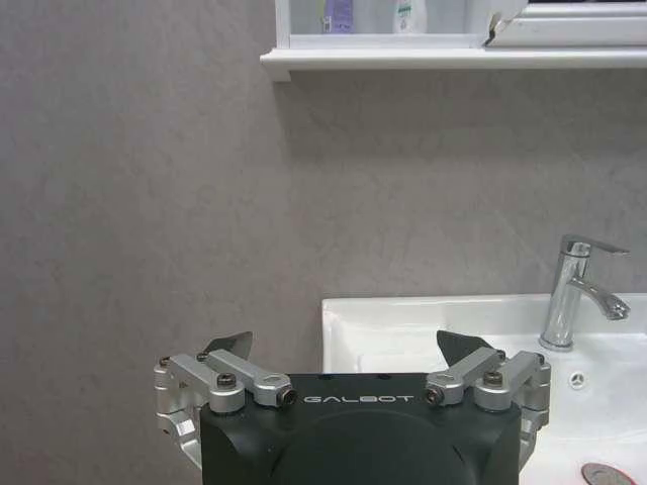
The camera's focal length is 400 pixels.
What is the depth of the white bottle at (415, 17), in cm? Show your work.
Actual size ≈ 4.4 cm
Opposite edges: (394, 17), (427, 17)
Size in the image = 427 − 394 = 33 px
Depth = focal length × actual size ÷ size in the image = 400 × 4.4 ÷ 33 = 53.3 cm
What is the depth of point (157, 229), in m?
0.684
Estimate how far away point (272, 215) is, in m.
0.680
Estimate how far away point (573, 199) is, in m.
0.681
